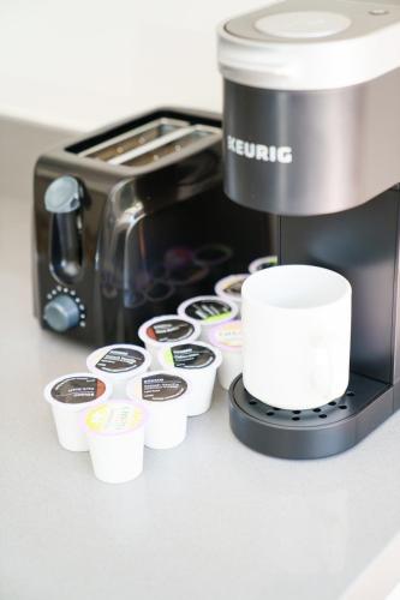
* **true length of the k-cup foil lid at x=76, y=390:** 0.05 metres.
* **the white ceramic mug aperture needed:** 0.08 metres.
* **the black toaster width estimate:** 0.21 metres.
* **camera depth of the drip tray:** 1.25 metres.
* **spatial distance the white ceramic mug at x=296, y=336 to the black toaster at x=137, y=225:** 0.22 metres.
